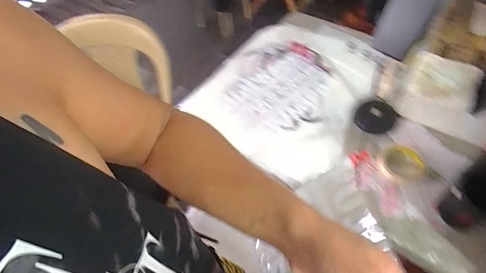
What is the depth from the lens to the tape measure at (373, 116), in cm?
71.7
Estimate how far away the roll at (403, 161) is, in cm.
64.7
